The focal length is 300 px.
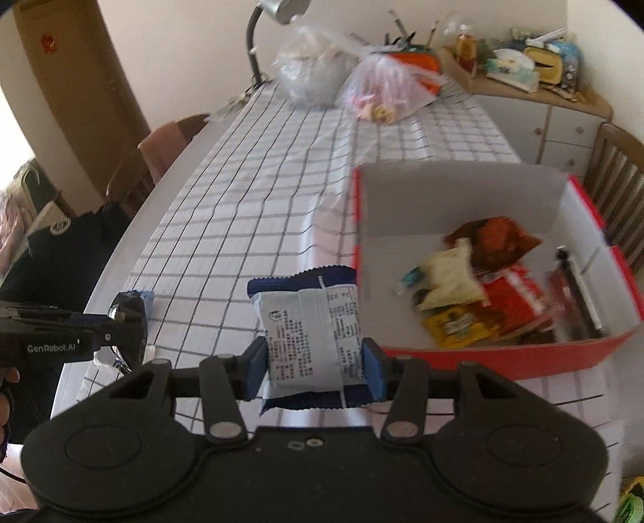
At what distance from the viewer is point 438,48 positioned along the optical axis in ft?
2.471

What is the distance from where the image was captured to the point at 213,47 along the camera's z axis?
0.844m

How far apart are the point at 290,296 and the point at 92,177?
2.419 m

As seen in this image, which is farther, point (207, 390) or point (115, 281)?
point (115, 281)

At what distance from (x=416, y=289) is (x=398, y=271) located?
33mm

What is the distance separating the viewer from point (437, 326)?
0.278 meters

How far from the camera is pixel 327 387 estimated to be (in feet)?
0.426

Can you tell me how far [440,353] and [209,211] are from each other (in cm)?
44.7

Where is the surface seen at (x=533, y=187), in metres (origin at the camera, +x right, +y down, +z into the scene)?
(0.263, -0.105, 0.284)

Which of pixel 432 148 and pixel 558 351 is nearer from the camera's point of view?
pixel 558 351

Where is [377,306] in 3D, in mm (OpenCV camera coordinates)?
(66, 36, 322)

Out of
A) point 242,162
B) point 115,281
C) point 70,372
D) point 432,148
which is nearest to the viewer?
point 70,372

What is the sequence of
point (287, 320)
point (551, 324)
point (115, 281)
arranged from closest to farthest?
point (287, 320) < point (551, 324) < point (115, 281)

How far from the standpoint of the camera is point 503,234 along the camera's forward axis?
27.8 cm

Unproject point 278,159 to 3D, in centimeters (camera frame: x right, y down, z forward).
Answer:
(-7.6, -22.4, 55.8)

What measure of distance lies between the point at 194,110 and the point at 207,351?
3.765 feet

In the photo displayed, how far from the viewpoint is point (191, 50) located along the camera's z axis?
0.844 metres

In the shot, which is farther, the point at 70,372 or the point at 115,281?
the point at 115,281

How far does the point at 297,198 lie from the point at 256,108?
518 mm

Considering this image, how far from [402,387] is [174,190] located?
0.636 meters

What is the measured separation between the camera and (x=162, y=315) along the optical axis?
1.214 feet

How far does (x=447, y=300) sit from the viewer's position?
268 mm

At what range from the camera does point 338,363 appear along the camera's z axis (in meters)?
0.133
